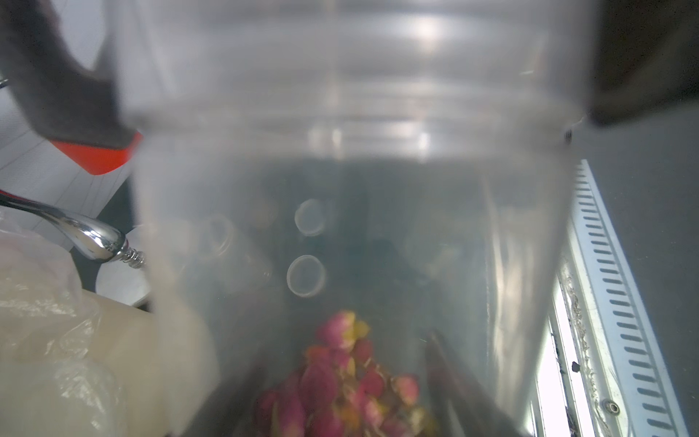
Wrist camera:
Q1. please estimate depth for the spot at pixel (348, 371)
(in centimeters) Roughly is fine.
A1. Measured from the camera, the spot at pixel (348, 371) is 7 cm away.

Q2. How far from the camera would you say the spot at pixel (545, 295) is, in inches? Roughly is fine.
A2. Looking through the camera, the spot at pixel (545, 295) is about 11 in away.

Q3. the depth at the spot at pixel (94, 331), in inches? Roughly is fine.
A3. The spot at pixel (94, 331) is at a depth of 5 in.

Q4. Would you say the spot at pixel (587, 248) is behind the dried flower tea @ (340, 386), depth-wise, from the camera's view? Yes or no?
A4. yes

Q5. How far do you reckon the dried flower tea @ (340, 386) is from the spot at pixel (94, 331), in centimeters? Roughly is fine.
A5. The distance of the dried flower tea @ (340, 386) from the spot at pixel (94, 331) is about 16 cm.

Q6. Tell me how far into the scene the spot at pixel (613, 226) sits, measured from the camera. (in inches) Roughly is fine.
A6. In this image, the depth of the spot at pixel (613, 226) is roughly 12 in.

